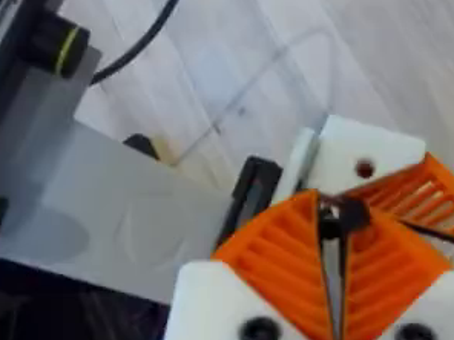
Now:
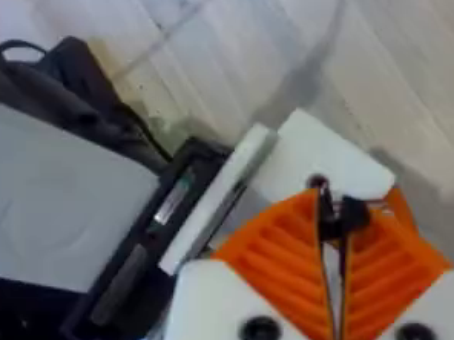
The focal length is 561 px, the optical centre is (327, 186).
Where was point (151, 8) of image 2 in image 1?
[212, 114]
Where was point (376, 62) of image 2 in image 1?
hidden
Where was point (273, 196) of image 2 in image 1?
hidden
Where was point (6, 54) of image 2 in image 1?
hidden
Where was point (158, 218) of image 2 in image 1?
hidden
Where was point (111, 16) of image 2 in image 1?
[176, 118]
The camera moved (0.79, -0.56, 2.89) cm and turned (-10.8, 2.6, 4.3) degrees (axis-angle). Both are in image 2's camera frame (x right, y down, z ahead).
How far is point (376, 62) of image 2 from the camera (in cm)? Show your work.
In image 1: hidden, so can't triangulate
Depth by eye ≈ 40.5 cm
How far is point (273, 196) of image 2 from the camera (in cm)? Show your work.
In image 1: hidden, so can't triangulate
Depth by eye ≈ 23.3 cm
